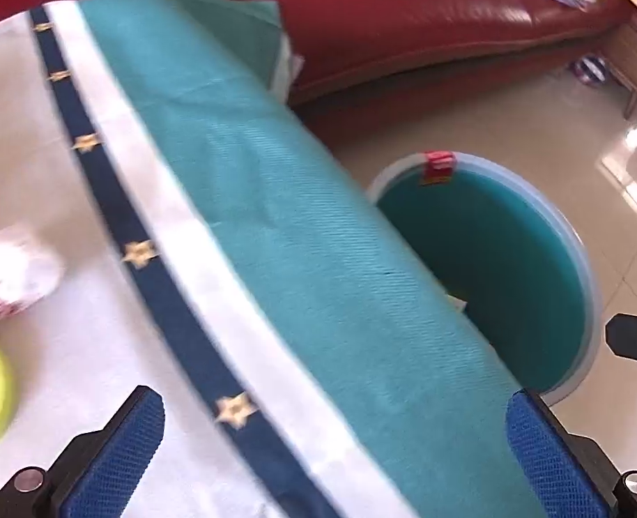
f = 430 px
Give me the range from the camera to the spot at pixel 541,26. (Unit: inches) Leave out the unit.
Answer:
31.6
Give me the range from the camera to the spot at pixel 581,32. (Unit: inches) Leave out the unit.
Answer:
39.9
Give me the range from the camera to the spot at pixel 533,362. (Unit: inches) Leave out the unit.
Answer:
14.5
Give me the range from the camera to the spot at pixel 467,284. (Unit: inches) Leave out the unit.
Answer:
18.4
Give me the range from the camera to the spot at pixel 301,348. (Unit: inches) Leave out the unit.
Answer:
7.6
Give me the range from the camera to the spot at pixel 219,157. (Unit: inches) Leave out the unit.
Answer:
9.3
